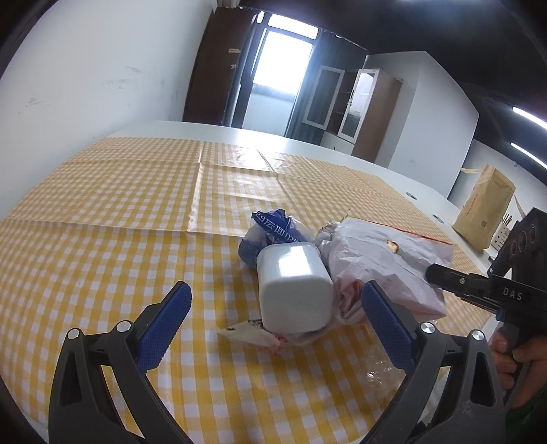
Prompt: Compute the depth of the blue printed plastic wrapper @ column 274, row 232 in camera coordinates. Answer in inches. Digits only.
Response: 8.0

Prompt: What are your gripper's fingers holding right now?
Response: Nothing

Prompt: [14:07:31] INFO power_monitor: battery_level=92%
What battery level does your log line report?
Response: 92%

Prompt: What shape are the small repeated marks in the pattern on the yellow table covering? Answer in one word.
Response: Square

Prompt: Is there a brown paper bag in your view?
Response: Yes, there is a brown paper bag on the right.

